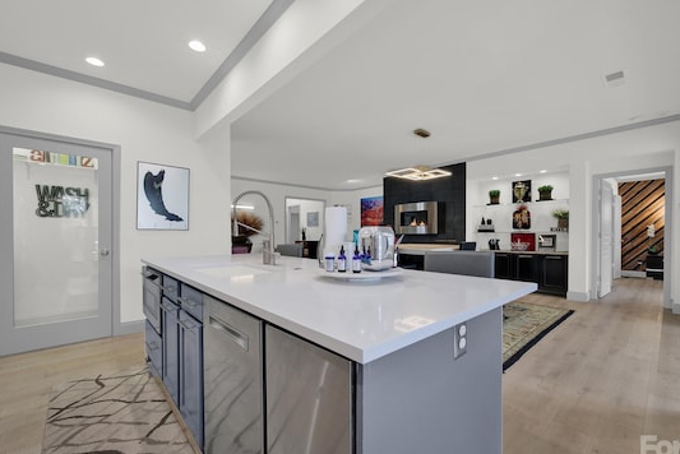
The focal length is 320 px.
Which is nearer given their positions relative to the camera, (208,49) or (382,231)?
(382,231)

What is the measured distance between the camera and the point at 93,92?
11.6ft

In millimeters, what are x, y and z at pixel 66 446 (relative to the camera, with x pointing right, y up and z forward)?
(-1412, -1152, 1752)

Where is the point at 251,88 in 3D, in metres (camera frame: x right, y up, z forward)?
(-0.69, 1.11, 2.70)

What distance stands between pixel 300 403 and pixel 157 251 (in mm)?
3535

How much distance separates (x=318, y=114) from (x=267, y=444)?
3924 millimetres

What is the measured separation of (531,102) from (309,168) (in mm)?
5057

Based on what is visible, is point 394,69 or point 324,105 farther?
point 324,105

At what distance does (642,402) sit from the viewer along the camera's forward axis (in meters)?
1.88

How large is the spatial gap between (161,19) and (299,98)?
1.55 meters

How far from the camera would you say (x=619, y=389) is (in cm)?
205

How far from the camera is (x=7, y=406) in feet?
7.17

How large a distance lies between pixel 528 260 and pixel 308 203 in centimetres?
780

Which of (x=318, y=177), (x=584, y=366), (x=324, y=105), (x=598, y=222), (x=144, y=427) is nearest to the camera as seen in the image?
(x=144, y=427)

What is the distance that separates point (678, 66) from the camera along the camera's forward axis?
2.85 m

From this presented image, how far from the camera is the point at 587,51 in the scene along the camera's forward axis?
104 inches

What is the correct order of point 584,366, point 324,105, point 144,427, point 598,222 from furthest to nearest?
point 598,222 → point 324,105 → point 584,366 → point 144,427

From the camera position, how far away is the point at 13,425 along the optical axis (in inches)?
77.4

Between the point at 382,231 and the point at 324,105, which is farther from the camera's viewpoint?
the point at 324,105

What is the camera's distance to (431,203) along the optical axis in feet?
23.5

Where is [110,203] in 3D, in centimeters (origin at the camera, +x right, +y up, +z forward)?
(-237, 24, 356)

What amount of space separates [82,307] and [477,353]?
3891 millimetres

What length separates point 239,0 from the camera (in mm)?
2281
